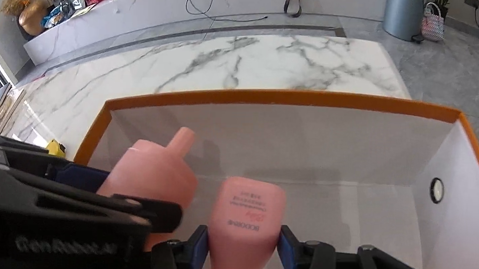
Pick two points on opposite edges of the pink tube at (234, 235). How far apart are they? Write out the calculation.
Real span ≈ 3.9 cm
Opposite edges: (208, 229), (276, 245)
Span in the image = √((276 − 208)² + (245 − 229)²) = 70 px
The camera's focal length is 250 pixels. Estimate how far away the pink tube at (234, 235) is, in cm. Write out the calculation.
Distance from the camera = focal length × real span / span in the image = 250 × 3.9 / 70 = 13.9 cm
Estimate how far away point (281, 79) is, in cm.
33.9
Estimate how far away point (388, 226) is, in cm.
20.5
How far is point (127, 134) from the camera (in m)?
0.206
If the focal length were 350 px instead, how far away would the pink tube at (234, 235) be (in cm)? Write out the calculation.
Distance from the camera = focal length × real span / span in the image = 350 × 3.9 / 70 = 19.5 cm
